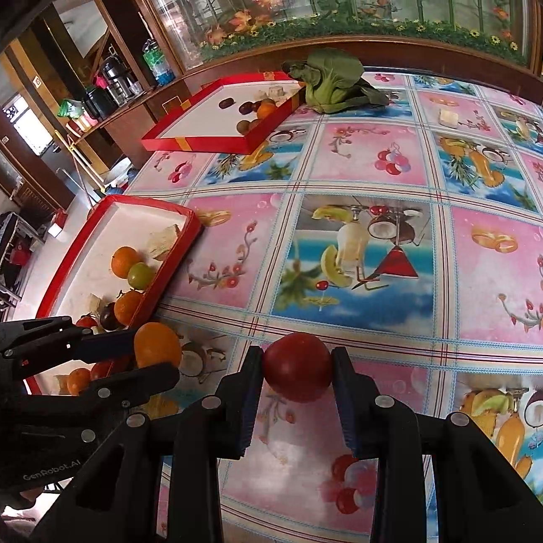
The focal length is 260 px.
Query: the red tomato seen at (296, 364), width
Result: I'd estimate 30 mm.
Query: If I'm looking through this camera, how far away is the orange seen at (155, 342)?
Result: Depth: 129 mm.
